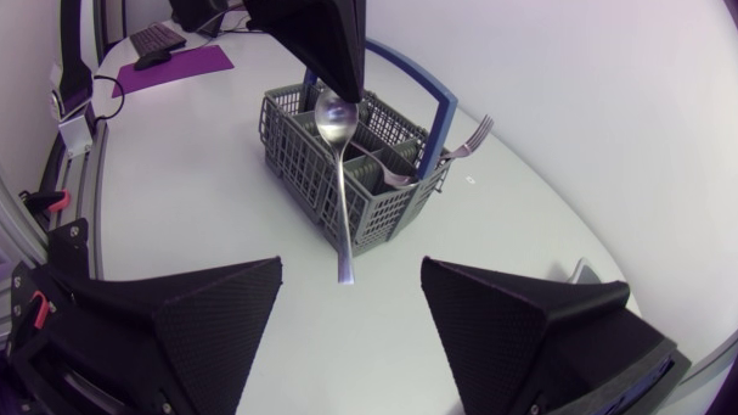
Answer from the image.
Using depth, how far is the point at (260, 411) from the point at (248, 17)?
=> Looks like 1477 millimeters.
Checking: how far is the point at (343, 55) from my camera right now?
=> The point at (343, 55) sits about 139 millimeters away.
What's the extra depth of the point at (248, 17) beyond the point at (449, 23)?
=> Estimated 348 millimeters.
Depth-wise, the point at (260, 411) or the point at (201, 91): which comes first?
=> The point at (260, 411) is the nearer one.
Give me the depth of the point at (567, 191).
=> Roughly 595 millimeters.
what's the real distance the point at (343, 55) to the point at (567, 191)
=> I get 707 millimeters.
